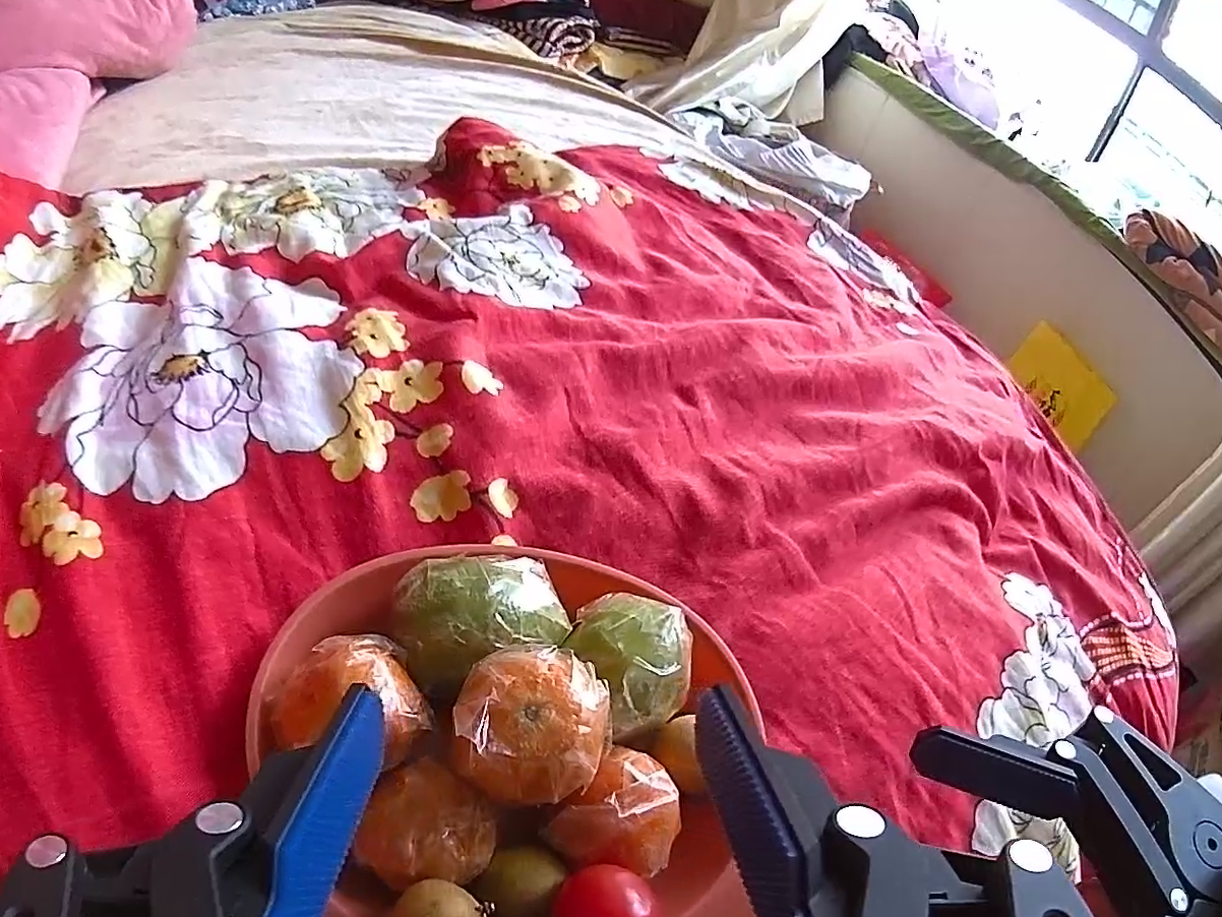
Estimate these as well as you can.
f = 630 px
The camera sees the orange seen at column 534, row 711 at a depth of 6 inches.
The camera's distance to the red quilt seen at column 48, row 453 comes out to 8 inches.
